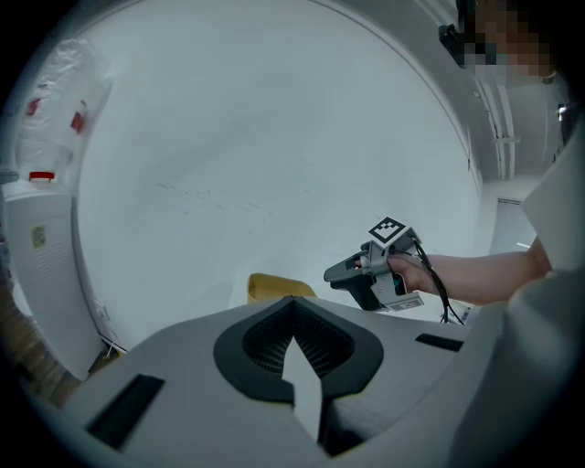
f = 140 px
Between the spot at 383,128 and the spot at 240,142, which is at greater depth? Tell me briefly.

The spot at 383,128 is the more distant one.

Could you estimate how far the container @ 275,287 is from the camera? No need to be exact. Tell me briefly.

Maybe 37 cm.

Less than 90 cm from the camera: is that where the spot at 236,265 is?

Yes

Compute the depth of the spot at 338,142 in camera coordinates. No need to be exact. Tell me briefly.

It's roughly 37 cm from the lens.

